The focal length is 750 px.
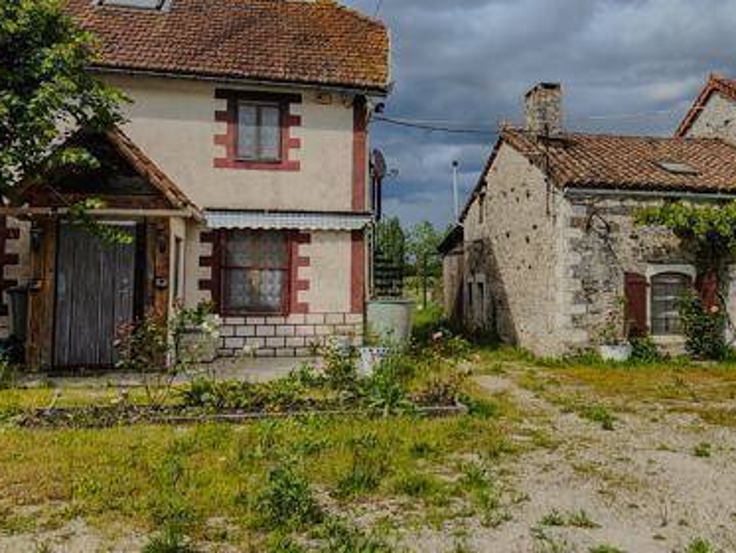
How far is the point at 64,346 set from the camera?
14.3m

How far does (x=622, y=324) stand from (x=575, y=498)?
10416 mm

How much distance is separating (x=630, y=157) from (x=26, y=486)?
14861 mm

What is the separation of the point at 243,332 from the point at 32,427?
6205 millimetres

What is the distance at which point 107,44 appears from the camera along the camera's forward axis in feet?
51.2

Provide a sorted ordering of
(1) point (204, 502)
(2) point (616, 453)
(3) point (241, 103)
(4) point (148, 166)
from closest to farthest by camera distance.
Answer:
1. (1) point (204, 502)
2. (2) point (616, 453)
3. (4) point (148, 166)
4. (3) point (241, 103)

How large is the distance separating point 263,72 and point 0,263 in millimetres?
5687

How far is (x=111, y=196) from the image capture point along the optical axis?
12.9 metres

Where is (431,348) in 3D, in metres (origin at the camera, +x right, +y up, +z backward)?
(1.49, -1.56, -16.60)

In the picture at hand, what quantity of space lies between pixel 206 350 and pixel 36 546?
8964mm

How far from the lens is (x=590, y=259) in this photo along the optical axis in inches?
616

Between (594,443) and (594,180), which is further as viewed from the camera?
(594,180)

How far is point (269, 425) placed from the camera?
868cm

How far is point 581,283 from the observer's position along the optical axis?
15.6 m

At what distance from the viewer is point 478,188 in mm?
23550

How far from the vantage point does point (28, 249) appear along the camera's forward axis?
14.3 m

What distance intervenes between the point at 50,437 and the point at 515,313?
12703 millimetres

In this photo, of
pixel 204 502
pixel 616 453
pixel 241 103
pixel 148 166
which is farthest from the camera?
pixel 241 103

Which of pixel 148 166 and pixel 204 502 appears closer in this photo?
pixel 204 502

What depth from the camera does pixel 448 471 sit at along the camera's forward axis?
689 cm

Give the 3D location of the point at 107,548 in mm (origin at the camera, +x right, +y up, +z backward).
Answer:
(-1603, -1725, -5348)

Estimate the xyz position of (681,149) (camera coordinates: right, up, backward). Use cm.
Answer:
(837, 340, -1858)
